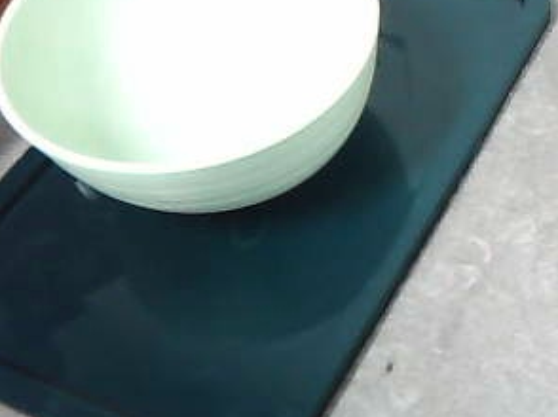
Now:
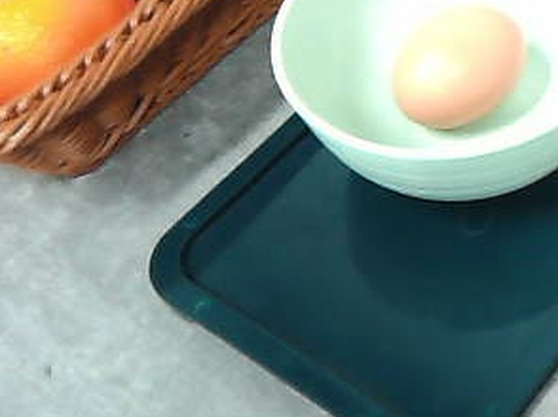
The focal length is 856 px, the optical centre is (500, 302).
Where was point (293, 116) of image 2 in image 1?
[29, 144]
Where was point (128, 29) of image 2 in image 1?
out of view
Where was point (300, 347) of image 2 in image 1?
[71, 390]
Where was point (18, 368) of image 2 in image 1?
out of view
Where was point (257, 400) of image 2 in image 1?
out of view
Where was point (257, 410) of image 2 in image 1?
out of view
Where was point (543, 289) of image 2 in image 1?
[327, 290]
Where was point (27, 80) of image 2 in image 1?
out of view
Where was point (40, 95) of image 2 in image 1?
out of view
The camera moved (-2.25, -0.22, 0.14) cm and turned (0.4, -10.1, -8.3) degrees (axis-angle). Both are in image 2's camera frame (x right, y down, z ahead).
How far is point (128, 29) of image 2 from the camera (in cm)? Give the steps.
Match in image 1: out of view, so can't triangulate
Depth by eye ≈ 32.6 cm
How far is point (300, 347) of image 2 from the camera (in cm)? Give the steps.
Match in image 1: (71, 390)
Lens distortion: small
With the camera's turn undone = (71, 390) rotated by (-0.4, 10.1, 8.3) degrees = (238, 342)
Parallax in x = 238 − 300 = -62 px
Pixels from centre = 238 − 500 = -262 px
Depth = (focal length × move right − pixels from centre × move ahead) / parallax = (856 × (-2.25) − (-262) × 0.14) / (-62) = (-1926 − (-36.68)) / (-62) = -1889.32 / (-62) = 30.5 cm
